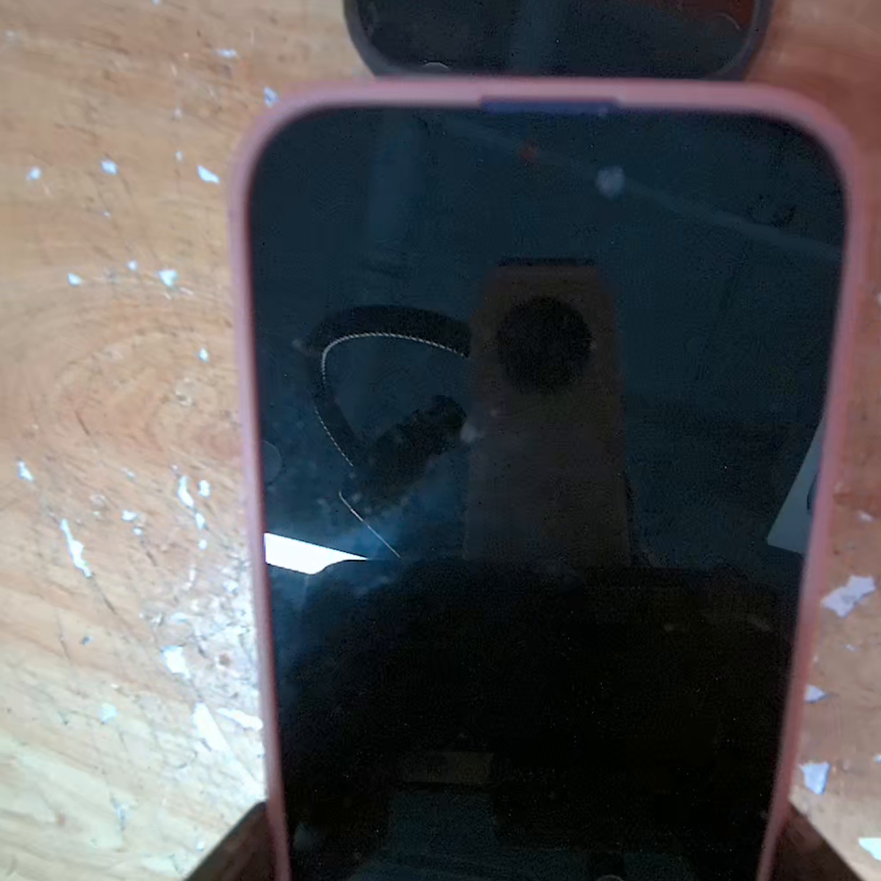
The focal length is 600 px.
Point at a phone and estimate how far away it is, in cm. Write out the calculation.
Location: (436, 19)
Edge pixels: (347, 21), (766, 21)
Size in the image = 766 - 347 = 419 px
True size ≈ 7.5 cm
Depth = focal length × true size / size in the image = 600 × 7.5 / 419 = 10.7 cm
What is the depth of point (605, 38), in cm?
10.7
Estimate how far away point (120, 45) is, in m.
0.12
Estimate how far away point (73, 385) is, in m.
0.13
